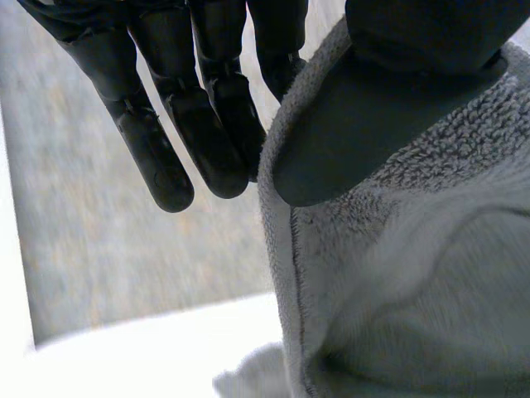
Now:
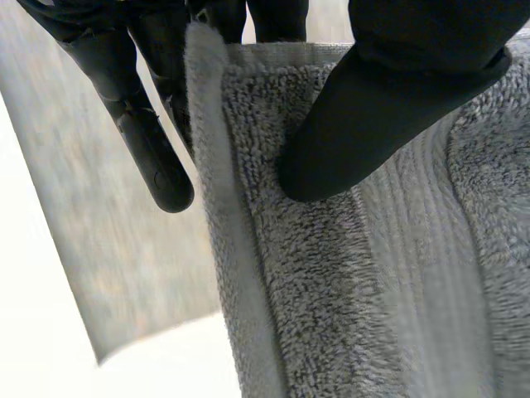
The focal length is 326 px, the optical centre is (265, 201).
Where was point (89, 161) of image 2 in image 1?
[70, 112]
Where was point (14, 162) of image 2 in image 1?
out of view
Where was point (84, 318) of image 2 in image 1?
[30, 289]
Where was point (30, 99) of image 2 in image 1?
[18, 37]
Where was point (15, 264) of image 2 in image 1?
out of view
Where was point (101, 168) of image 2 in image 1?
[83, 123]
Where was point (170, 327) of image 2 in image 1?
[129, 316]
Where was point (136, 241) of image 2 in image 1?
[107, 209]
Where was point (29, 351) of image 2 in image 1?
out of view
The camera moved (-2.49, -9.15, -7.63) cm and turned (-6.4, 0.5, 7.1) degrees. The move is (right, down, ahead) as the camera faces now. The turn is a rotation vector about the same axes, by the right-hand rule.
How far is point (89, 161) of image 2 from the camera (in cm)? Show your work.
Match in image 1: (70, 112)
Lens distortion: small
With the camera's turn undone = (70, 112) rotated by (6.4, -0.5, -7.1) degrees = (47, 97)
Shift in y = 97 - 161 = -64 px
Pixels from centre = 97 - 201 = -104 px
Depth = (focal length * move down - pixels from centre * move ahead) / shift = (326 * (-9.15) - (-104) * (-7.63)) / (-64) = (-2982.9 - 793.52) / (-64) = -3776.42 / (-64) = 59.0 cm
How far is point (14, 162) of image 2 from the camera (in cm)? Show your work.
Match in image 1: out of view, so can't triangulate
Depth: about 55.3 cm
